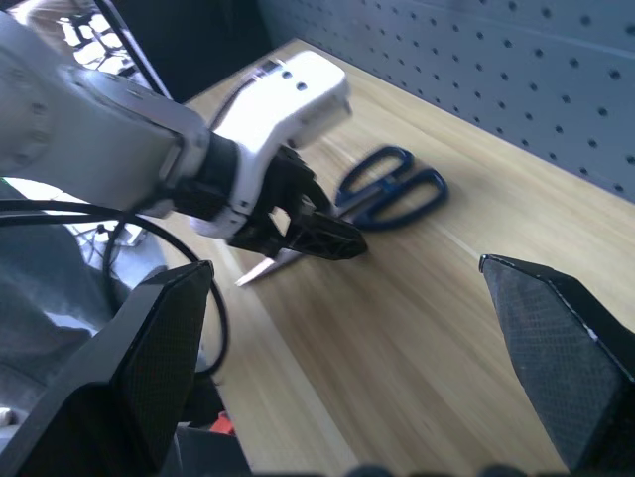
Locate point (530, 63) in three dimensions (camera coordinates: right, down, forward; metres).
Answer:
(0.144, -0.116, 0.255)

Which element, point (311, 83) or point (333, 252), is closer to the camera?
point (311, 83)

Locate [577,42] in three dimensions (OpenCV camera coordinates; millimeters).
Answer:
(152, -113, 221)

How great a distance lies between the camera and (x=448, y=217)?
0.286m

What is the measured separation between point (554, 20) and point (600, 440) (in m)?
0.247

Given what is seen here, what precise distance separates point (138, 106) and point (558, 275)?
18.9 cm

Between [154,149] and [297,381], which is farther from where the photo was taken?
[297,381]

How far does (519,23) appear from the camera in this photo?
0.245 meters

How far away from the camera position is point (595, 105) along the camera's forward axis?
0.770 feet

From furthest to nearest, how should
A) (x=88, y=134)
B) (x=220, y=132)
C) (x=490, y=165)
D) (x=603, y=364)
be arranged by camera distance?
(x=490, y=165) > (x=220, y=132) > (x=88, y=134) > (x=603, y=364)

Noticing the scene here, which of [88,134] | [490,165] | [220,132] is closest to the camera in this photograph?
[88,134]

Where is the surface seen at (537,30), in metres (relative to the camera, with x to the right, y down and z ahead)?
(0.139, -0.129, 0.238)

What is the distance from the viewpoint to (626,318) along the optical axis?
21.0cm

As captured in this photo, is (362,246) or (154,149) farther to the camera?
(362,246)

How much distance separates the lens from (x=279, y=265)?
1.008 ft

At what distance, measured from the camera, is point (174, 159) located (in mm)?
205

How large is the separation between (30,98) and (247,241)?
13.3 cm

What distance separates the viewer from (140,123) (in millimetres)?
187

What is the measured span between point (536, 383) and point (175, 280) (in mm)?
79

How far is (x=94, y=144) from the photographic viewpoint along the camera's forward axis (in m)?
0.182

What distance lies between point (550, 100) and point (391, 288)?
0.165 metres

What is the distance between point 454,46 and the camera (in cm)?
30.5
